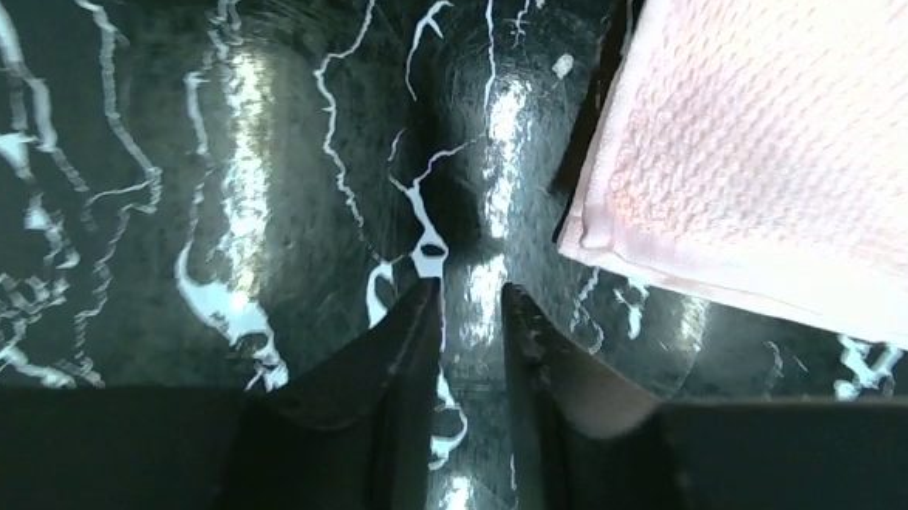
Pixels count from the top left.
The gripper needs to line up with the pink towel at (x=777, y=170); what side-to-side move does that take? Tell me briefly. Roughly 9.2 cm to the right.
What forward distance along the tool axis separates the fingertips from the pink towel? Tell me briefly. Around 4.8 cm to go.
